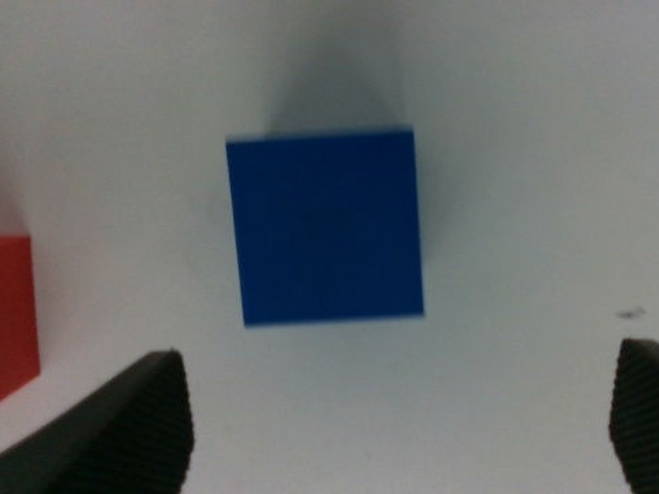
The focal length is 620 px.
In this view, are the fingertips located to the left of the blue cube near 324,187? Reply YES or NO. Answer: NO
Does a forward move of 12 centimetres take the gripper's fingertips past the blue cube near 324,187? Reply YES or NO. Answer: YES
